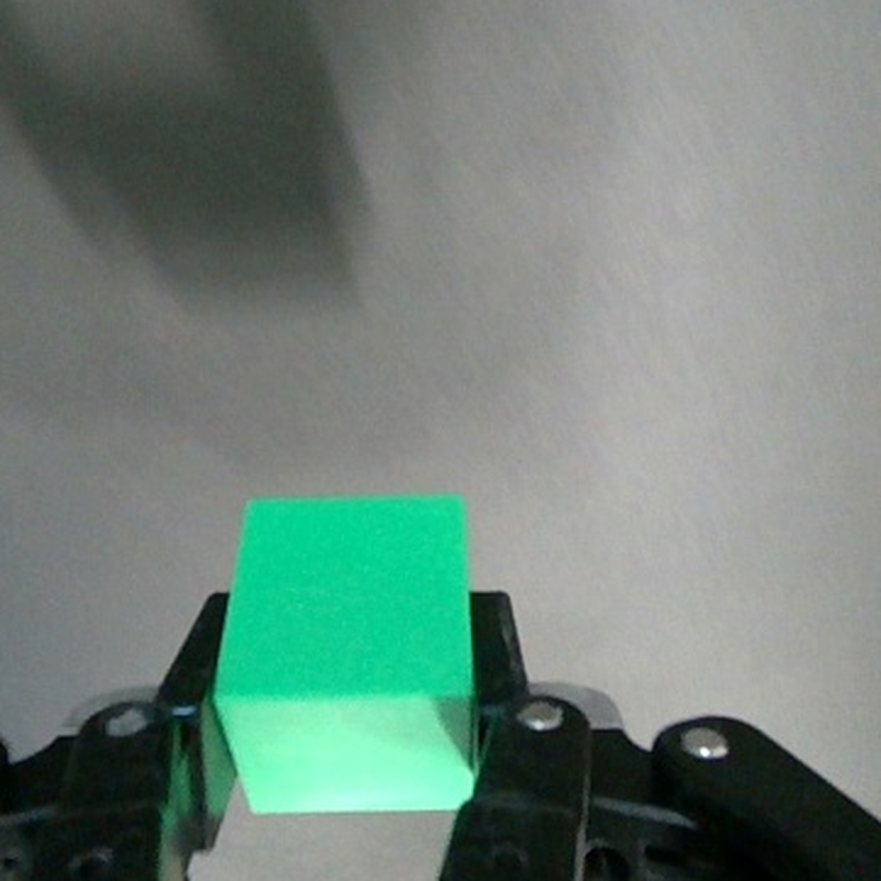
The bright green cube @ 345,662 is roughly 0.034 m across.
